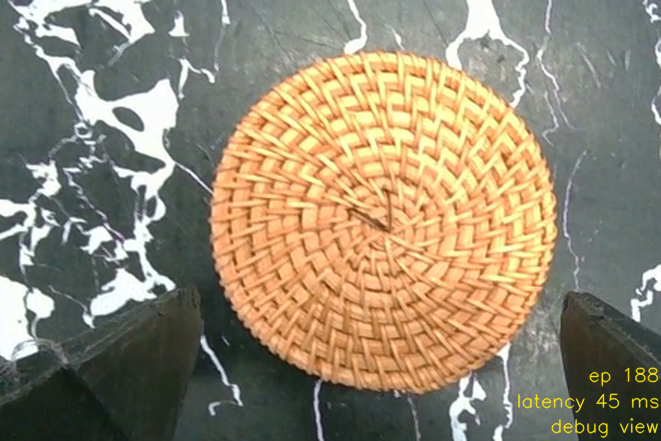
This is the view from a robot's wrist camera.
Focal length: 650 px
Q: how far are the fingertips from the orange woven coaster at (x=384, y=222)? Around 3.8 cm
